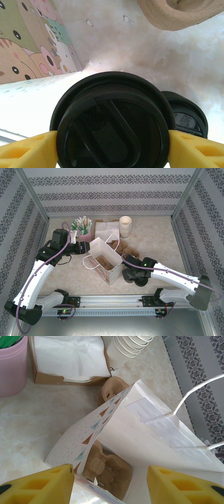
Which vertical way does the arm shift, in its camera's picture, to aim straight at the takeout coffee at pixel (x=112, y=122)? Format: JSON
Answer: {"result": "up"}
